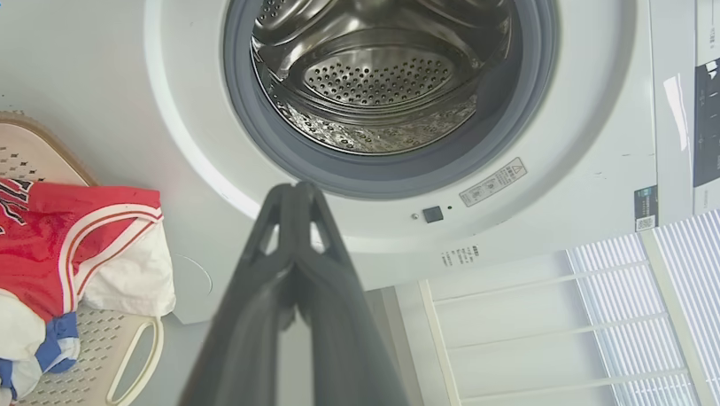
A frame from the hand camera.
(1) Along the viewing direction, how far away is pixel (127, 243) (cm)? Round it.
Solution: ~50cm
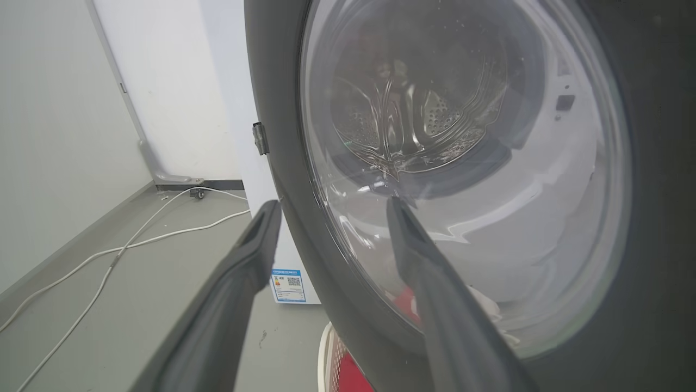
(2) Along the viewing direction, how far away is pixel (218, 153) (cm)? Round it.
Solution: ~111cm
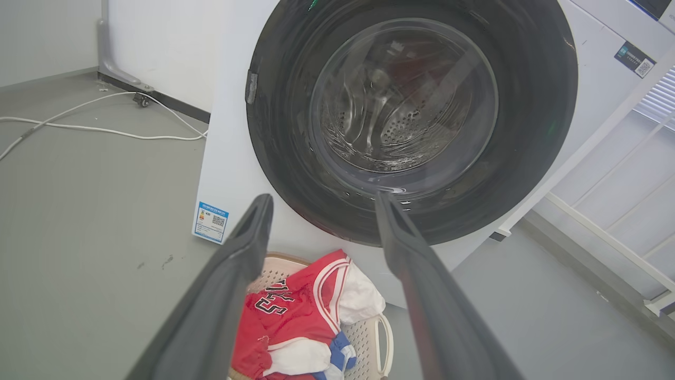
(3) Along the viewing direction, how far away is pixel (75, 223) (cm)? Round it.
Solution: ~58cm
